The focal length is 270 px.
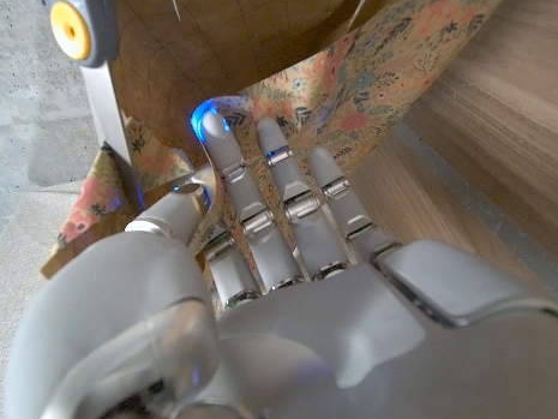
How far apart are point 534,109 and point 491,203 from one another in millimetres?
71

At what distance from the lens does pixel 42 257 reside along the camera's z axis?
0.545m

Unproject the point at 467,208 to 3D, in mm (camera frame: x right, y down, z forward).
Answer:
(173, -1, 268)

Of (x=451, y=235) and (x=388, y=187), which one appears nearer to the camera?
(x=451, y=235)

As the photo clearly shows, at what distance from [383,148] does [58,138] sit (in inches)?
31.76

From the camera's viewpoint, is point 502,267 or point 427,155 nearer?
point 502,267

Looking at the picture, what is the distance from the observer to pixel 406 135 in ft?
1.145

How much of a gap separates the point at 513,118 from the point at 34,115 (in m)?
0.917

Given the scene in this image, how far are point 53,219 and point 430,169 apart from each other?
32.10 inches

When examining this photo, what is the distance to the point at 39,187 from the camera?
75.4 cm

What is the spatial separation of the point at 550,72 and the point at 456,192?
110 mm

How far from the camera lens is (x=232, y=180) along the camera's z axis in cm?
11.5

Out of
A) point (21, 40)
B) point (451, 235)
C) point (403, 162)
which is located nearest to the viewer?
point (451, 235)

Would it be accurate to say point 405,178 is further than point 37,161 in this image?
No

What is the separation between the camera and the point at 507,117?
0.220 meters

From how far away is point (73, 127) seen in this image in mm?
668

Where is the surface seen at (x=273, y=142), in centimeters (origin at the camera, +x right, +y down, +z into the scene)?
(-0.4, -3.0, 13.2)

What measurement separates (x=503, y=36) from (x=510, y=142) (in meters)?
0.070

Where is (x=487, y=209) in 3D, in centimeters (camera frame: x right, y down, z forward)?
(17.5, 0.0, 24.7)

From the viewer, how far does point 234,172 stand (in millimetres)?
117

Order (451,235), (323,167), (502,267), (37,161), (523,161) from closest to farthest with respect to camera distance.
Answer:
(323,167) → (523,161) → (502,267) → (451,235) → (37,161)

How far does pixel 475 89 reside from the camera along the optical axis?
0.243 meters

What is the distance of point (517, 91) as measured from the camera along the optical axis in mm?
210
